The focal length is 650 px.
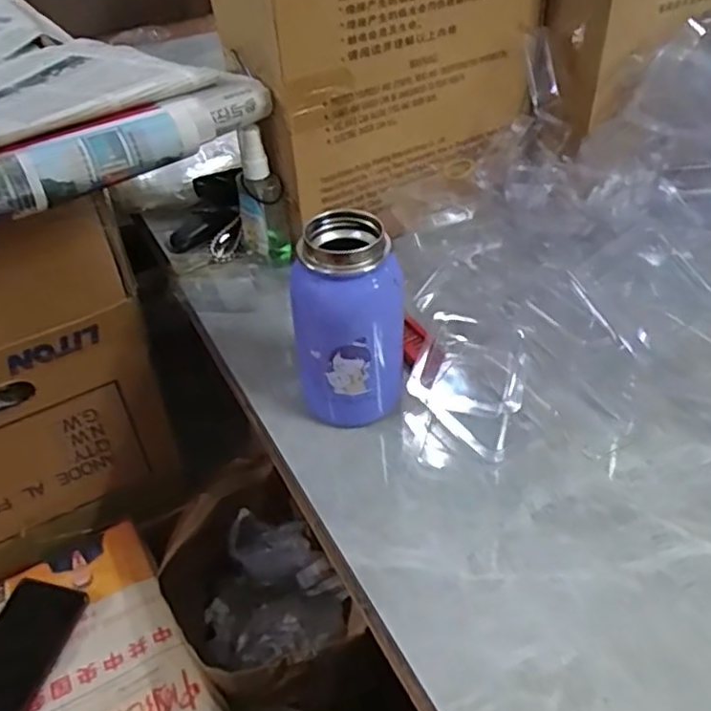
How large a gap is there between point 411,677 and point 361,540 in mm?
82

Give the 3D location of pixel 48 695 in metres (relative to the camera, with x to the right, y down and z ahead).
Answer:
(-0.280, 0.308, 0.610)

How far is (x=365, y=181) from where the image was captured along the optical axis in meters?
0.61

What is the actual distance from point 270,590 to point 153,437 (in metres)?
0.23

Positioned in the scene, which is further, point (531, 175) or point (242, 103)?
point (531, 175)

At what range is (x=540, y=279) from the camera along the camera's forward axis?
51.9cm

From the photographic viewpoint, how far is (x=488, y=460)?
0.45 metres

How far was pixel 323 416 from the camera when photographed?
478 mm

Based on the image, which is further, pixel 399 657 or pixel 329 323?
pixel 329 323

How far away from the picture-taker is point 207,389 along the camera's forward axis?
3.833ft

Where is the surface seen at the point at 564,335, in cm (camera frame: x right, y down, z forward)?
(16.3, -1.6, 51.1)

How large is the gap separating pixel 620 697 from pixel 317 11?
0.49 metres

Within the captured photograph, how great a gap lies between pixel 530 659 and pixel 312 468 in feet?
0.59

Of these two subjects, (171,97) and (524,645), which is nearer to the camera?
(524,645)

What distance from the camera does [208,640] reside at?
753mm

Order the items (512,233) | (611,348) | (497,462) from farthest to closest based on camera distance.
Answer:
1. (512,233)
2. (611,348)
3. (497,462)

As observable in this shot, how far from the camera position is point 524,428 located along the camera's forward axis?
465 mm

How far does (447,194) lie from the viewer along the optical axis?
2.115 feet

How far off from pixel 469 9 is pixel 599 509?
43.7 centimetres

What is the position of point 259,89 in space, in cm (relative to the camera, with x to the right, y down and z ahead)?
(-8.0, -22.2, 53.1)

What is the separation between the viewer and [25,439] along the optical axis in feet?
2.15

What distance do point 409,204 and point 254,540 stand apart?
421 millimetres

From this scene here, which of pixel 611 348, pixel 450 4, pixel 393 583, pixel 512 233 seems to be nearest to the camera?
pixel 393 583
